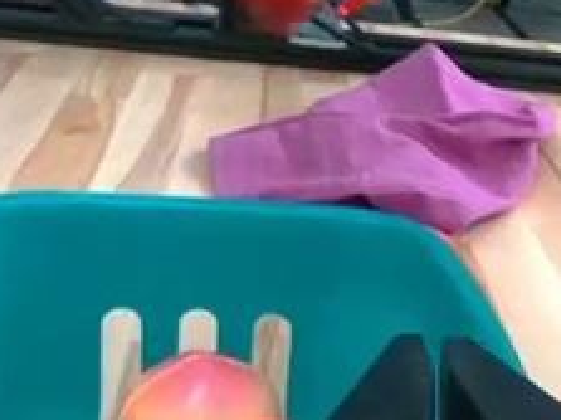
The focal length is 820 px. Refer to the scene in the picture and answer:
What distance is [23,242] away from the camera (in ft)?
0.922

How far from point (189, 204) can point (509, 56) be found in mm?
565

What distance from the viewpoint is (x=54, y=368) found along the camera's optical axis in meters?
0.299

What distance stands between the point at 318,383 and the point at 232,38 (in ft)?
1.559

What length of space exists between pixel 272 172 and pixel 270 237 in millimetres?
211

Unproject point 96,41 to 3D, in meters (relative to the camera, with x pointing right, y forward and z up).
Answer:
(-0.154, 0.728, 0.144)

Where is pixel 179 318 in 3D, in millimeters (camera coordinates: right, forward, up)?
(-35, 298, -39)

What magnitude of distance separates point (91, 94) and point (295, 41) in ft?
0.635

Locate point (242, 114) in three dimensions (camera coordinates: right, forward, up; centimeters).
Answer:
(-2.6, 61.9, 7.1)

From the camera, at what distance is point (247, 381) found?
27.3 centimetres

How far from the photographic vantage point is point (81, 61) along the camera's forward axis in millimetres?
687

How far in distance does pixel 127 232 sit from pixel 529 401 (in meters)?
0.224

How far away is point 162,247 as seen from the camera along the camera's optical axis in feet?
0.961

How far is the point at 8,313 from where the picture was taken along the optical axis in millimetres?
285

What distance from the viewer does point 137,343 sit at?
0.982ft

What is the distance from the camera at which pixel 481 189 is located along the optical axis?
50.1 centimetres

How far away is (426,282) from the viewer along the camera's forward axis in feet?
0.883

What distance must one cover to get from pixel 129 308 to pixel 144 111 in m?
0.330
